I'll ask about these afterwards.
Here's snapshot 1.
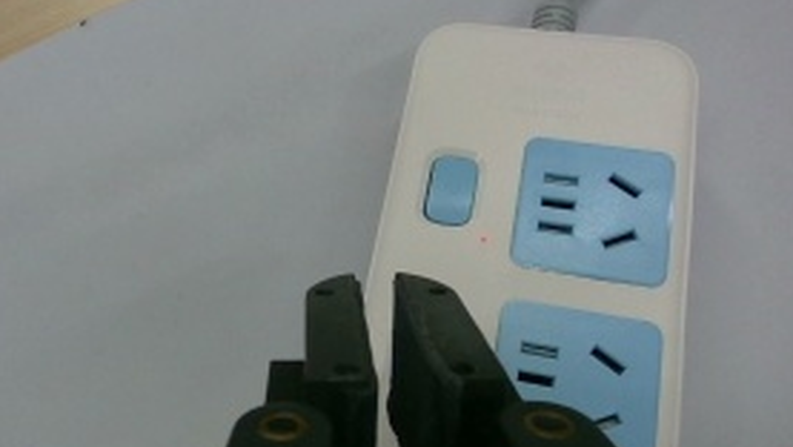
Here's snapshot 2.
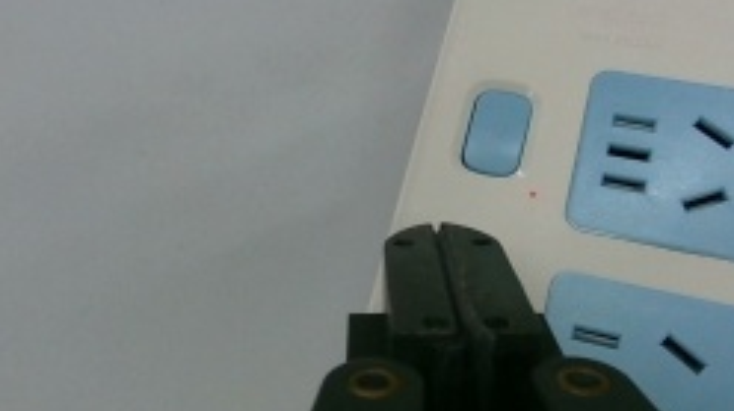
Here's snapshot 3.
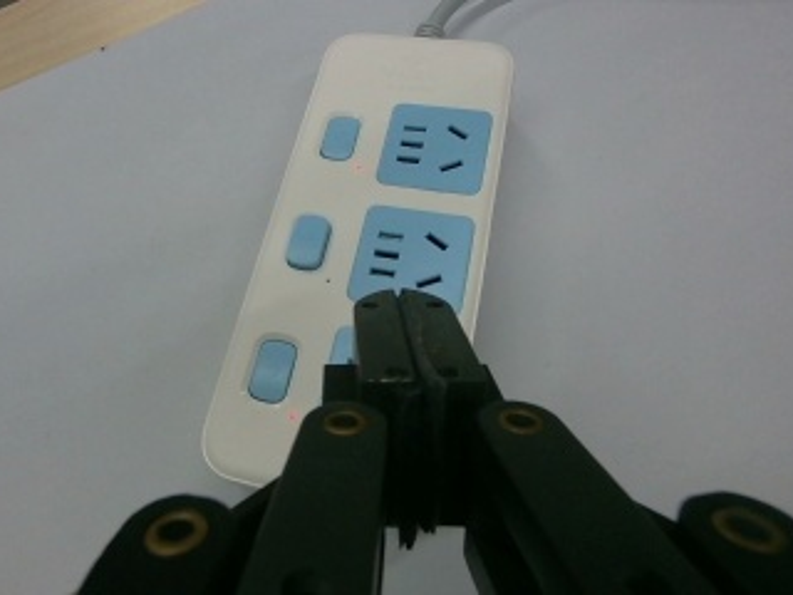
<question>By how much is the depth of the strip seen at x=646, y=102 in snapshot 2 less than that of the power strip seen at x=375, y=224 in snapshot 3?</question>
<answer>1.9 inches</answer>
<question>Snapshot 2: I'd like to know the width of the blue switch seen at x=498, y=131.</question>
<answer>~0.5 inches</answer>
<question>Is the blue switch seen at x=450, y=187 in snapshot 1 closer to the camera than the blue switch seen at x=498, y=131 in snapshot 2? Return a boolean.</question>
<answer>False</answer>
